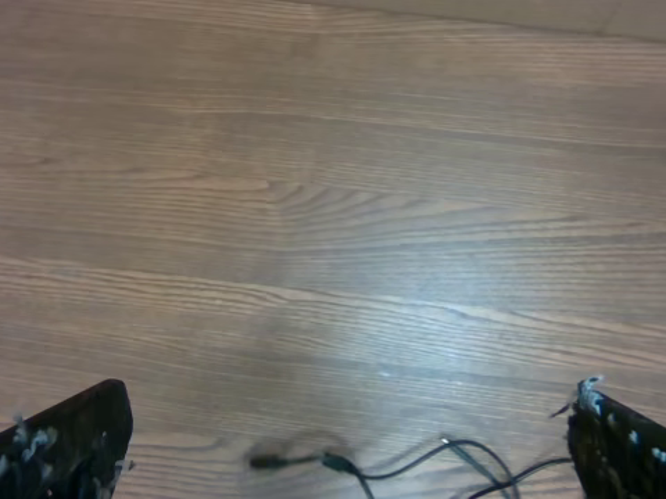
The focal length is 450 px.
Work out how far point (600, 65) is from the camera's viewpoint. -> 22.2 inches
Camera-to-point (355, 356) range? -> 19.1 inches
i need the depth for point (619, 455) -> 3.0 inches
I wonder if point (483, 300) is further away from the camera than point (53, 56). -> no
